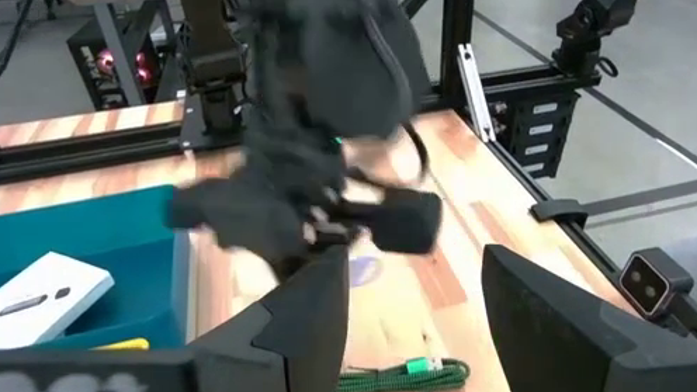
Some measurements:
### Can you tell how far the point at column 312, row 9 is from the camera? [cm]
approx. 20.6cm

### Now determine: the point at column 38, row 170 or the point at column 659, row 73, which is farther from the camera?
the point at column 659, row 73

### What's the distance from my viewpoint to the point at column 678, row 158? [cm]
approx. 207.5cm

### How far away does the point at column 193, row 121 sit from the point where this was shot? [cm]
approx. 71.5cm

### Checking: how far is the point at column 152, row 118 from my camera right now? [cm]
approx. 77.4cm

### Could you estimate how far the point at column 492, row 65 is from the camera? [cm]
approx. 302.9cm

